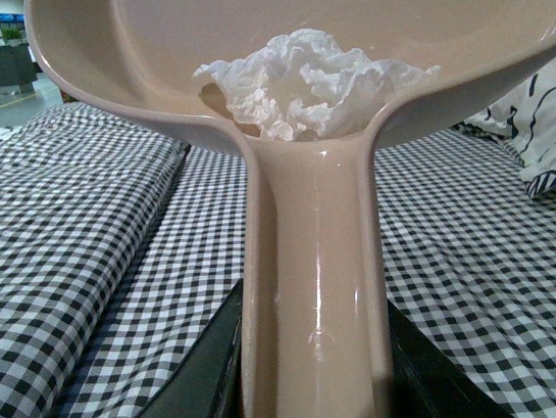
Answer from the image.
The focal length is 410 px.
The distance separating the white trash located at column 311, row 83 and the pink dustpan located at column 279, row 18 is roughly 0.057 meters.
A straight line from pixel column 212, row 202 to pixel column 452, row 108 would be 0.707 meters long.
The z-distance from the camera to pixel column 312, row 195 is 0.096 meters.
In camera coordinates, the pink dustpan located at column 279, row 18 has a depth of 0.180 meters.
